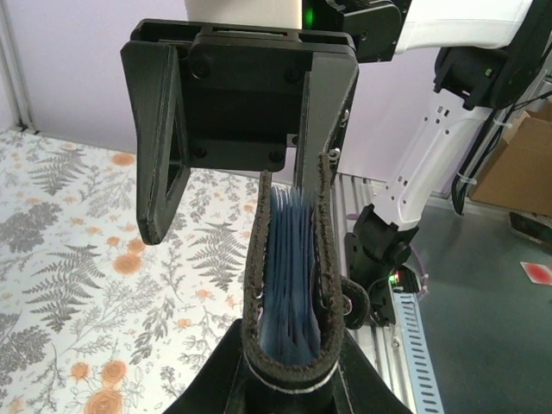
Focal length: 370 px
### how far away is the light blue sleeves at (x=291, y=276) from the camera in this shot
7.9 centimetres

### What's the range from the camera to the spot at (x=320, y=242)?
8.0 centimetres

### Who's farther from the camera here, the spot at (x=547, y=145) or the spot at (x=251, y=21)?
the spot at (x=547, y=145)

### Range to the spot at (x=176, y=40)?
16.7 centimetres

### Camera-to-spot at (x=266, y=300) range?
7.3 centimetres

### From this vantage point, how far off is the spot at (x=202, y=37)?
15.8 centimetres

